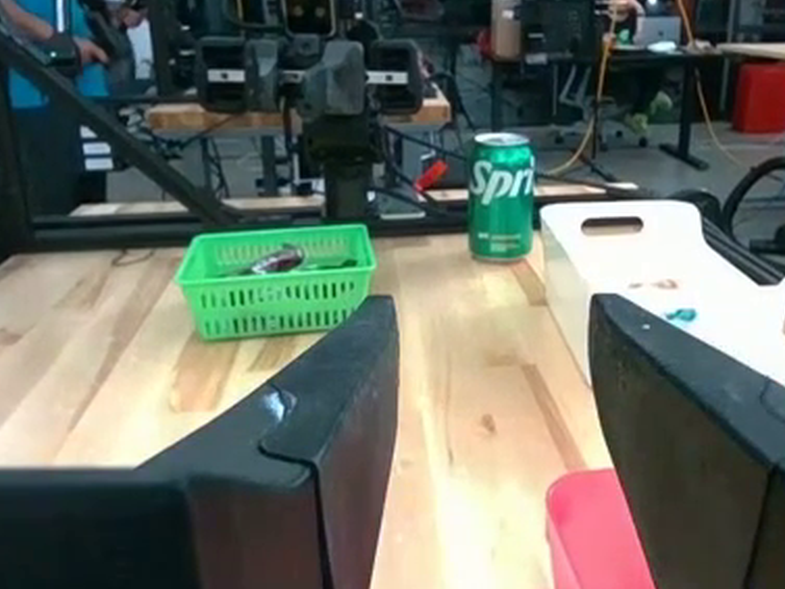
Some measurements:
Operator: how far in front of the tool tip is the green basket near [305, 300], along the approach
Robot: 37.4 cm
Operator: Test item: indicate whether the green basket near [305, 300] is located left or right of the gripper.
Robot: left
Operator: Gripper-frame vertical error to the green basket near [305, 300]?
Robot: 19.2 cm down
